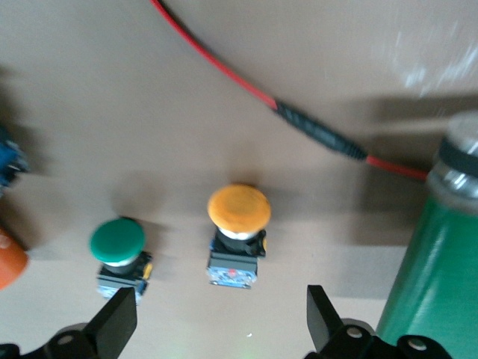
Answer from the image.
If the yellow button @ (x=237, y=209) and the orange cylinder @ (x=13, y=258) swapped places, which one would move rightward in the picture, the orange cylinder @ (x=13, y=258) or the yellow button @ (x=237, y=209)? the orange cylinder
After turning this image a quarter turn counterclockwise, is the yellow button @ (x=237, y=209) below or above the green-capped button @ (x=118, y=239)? above
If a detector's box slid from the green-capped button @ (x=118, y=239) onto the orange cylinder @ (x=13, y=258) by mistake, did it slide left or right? left
